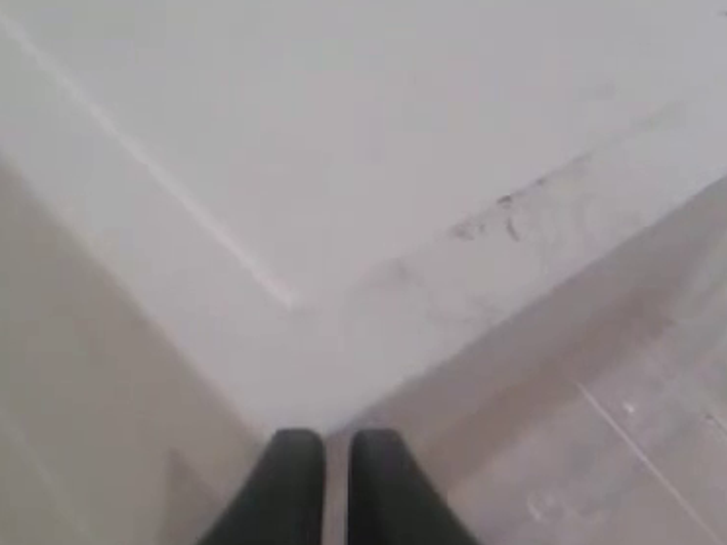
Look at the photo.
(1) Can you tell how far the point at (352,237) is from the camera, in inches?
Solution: About 5.7 inches
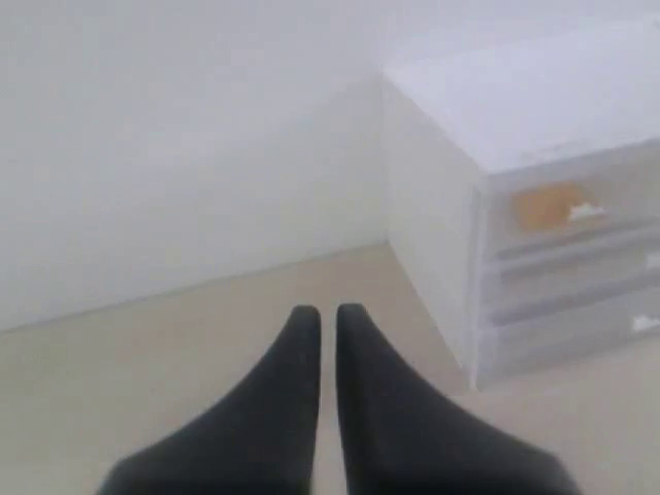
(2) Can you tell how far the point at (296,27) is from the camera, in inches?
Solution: About 20.6 inches
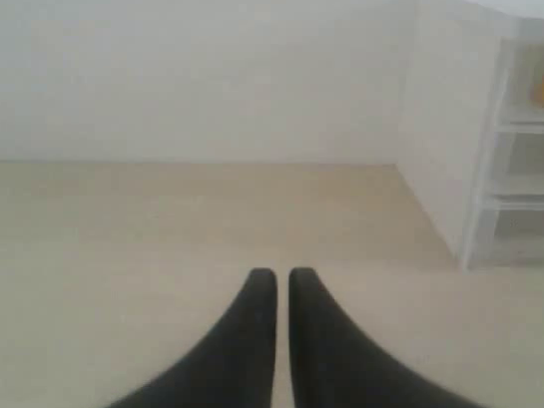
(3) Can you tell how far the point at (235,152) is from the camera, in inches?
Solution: About 27.2 inches
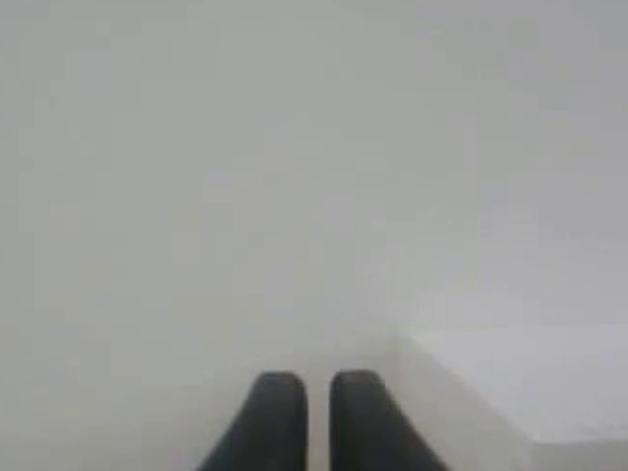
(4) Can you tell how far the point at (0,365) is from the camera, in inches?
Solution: About 26.6 inches
